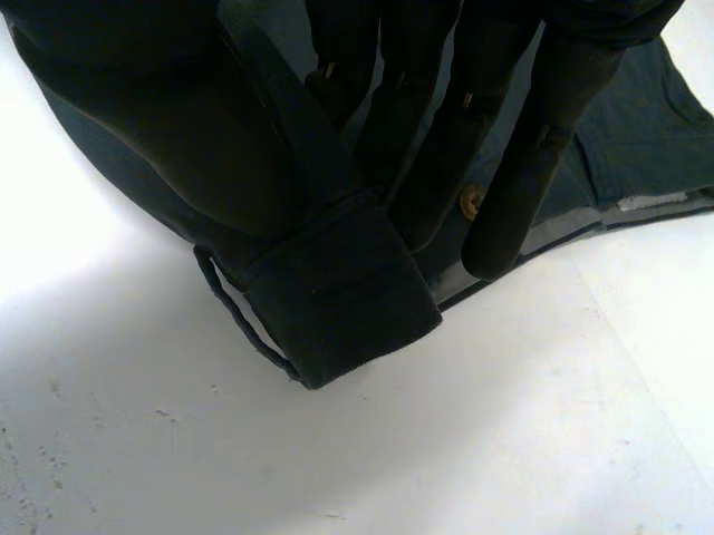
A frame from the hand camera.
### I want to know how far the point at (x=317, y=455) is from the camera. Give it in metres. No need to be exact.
Maybe 0.16 m.

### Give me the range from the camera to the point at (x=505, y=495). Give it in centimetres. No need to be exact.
Around 18 cm.

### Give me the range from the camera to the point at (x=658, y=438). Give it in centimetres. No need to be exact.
About 21 cm.

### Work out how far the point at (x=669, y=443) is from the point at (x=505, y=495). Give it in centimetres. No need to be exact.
approx 10 cm

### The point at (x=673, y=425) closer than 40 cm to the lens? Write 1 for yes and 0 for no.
1

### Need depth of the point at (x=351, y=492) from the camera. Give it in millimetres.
Somewhere near 158 mm.

